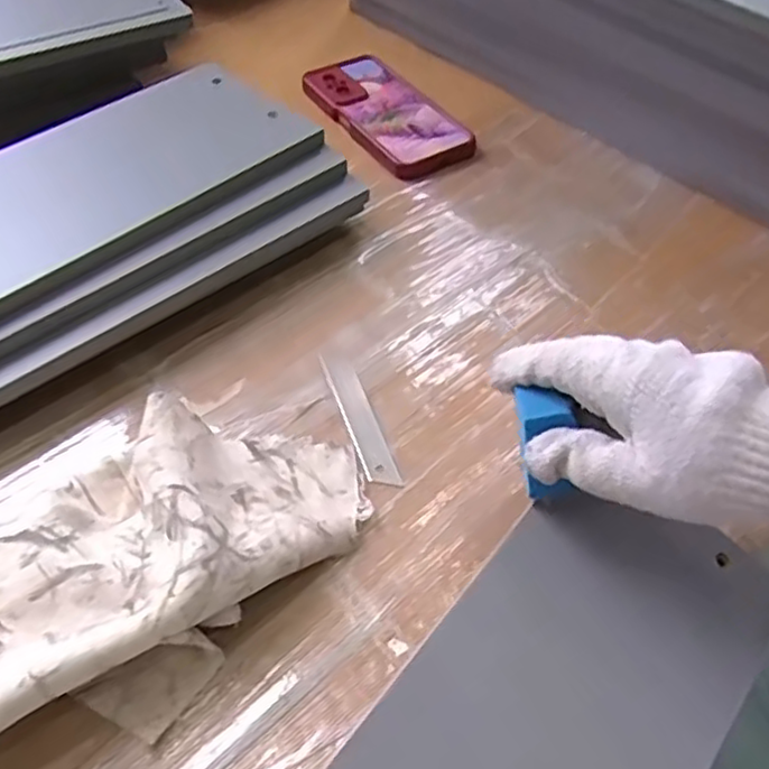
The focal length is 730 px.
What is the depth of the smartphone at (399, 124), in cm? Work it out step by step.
Opposite edges: (323, 66), (447, 166)
True size across the view: about 13.8 cm
Apparent size = sqrt((447 - 323)^2 + (166 - 66)^2) = 159 px
Depth = focal length * true size / apparent size = 730 * 13.8 / 159 = 63.4 cm
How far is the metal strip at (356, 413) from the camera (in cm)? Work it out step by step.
Opposite edges: (332, 355), (387, 485)
True size across the view: about 8.4 cm
Apparent size = sqrt((387 - 332)^2 + (485 - 355)^2) = 141 px
Depth = focal length * true size / apparent size = 730 * 8.4 / 141 = 43.5 cm
